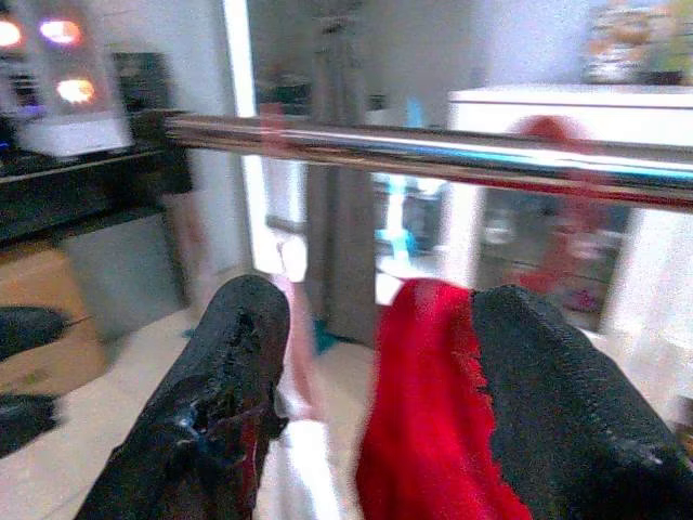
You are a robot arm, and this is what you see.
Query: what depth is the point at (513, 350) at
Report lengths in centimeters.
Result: 8.2 cm
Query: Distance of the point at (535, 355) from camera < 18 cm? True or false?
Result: true
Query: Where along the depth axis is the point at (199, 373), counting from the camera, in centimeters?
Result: 6.6 cm
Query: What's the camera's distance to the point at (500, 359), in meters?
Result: 0.087 m
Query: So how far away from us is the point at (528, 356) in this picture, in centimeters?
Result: 7.6 cm
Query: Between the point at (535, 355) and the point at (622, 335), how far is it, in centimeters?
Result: 78.7 cm
